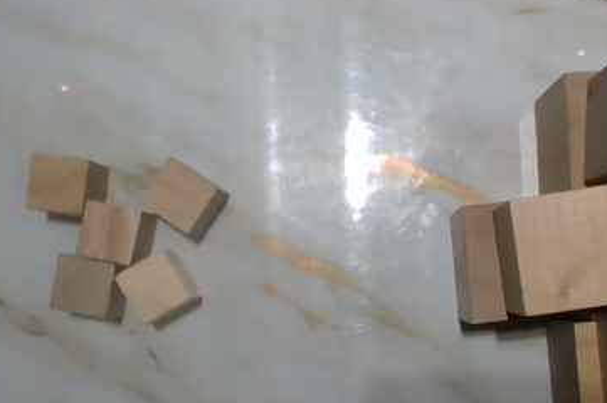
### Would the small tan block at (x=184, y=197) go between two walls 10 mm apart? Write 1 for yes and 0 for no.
0

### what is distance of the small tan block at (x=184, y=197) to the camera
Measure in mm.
About 398 mm

